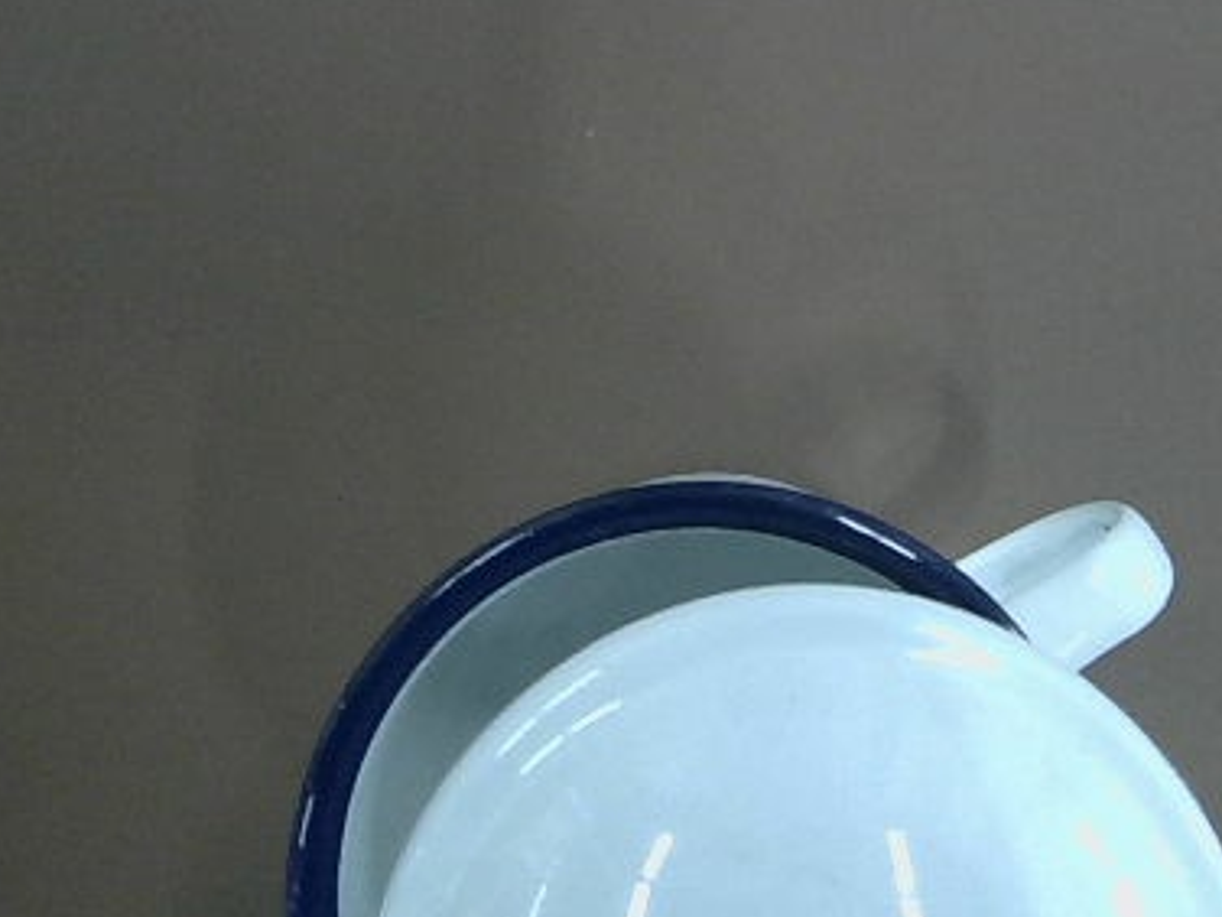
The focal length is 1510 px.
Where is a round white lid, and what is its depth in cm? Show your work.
Position in the image: (797, 850)
Edge pixels: (417, 829), (1207, 829)
Size in pixels = 1207 − 417 = 790 px
Actual size ≈ 8.9 cm
Depth = focal length × actual size / size in pixels = 1510 × 8.9 / 790 = 17.0 cm
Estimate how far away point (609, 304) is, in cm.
30.1
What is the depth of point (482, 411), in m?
0.300
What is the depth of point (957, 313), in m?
0.301
